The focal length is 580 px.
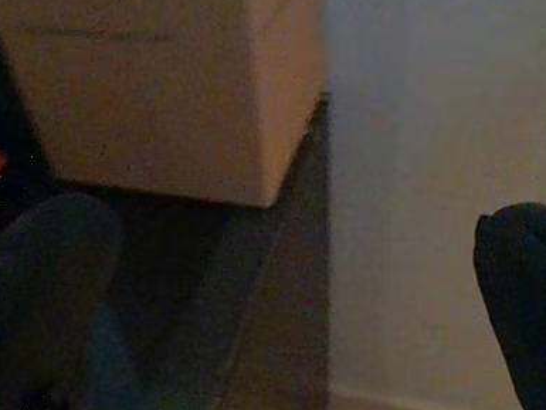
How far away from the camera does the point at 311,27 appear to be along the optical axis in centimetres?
41.2

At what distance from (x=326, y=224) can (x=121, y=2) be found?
35.5cm

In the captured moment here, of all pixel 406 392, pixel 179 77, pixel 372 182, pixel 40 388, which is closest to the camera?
pixel 40 388

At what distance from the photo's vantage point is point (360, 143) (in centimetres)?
56.6

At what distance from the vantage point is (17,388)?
2.55 inches

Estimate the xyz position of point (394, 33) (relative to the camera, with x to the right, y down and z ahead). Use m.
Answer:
(0.101, -0.142, 0.477)

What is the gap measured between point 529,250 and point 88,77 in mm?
328

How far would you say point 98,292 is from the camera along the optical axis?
90 mm

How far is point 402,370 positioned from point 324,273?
0.28 meters

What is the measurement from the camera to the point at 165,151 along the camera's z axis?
1.274ft

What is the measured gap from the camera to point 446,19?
18.05 inches

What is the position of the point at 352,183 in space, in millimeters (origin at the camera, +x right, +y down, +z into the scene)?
(82, -22, 604)

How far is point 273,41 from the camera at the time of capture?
1.126 feet

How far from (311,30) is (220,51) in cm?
11.4

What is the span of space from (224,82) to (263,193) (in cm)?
9.0

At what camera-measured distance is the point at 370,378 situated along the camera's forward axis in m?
0.86

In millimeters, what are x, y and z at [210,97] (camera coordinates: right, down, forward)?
(-38, -66, 347)

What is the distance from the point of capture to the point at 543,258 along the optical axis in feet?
0.27

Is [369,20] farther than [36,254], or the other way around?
[369,20]

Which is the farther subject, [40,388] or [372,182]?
[372,182]

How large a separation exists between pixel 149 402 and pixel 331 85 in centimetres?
32.7

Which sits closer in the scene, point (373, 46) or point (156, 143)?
point (156, 143)

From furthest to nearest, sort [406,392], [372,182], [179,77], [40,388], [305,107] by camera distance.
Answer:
[406,392], [372,182], [305,107], [179,77], [40,388]
